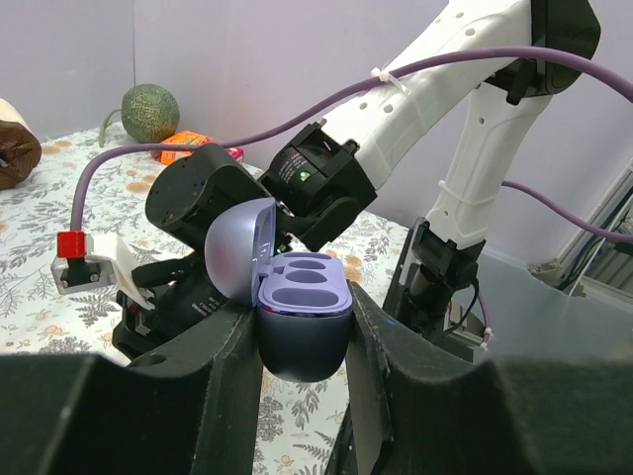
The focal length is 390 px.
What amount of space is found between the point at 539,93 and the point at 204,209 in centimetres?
33.0

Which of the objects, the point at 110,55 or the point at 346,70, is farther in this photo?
the point at 110,55

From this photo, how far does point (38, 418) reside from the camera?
31 millimetres

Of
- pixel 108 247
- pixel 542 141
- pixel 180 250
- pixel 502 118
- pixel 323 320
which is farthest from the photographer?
pixel 542 141

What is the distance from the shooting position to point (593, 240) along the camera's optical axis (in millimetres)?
699

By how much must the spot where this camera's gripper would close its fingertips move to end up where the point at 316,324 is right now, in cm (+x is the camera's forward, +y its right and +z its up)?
(-4.9, 0.3, -0.3)

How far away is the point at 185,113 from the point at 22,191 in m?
0.424

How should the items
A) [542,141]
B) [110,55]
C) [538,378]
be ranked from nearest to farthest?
[538,378]
[542,141]
[110,55]

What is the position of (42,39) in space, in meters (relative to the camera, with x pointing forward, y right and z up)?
(0.696, -0.484, 0.366)

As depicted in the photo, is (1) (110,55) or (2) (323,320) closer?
(2) (323,320)

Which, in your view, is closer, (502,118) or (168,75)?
(502,118)

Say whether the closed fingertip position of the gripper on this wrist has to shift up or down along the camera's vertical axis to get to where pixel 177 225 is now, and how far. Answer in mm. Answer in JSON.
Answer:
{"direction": "up", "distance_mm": 28}

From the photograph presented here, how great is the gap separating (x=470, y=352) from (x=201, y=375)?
556mm

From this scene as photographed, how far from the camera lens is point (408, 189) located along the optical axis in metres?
0.825

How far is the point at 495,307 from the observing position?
0.652 m

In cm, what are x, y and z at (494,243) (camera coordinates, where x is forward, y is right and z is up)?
(81.6, 39.2, -0.6)

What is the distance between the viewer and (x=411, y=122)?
313 millimetres

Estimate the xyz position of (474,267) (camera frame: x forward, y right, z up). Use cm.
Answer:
(51.0, 21.8, -3.5)

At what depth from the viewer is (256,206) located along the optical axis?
11.8cm

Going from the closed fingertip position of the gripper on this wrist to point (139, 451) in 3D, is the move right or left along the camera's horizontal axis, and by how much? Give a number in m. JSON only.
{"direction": "left", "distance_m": 0.019}

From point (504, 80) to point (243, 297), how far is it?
0.375 meters

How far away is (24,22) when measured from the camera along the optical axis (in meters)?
0.660

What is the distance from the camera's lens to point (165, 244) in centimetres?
57.7

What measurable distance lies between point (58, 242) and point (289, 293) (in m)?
0.224

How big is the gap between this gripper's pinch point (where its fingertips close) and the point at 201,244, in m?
0.140

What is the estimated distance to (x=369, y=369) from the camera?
0.285ft

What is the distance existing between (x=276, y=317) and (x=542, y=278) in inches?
32.19
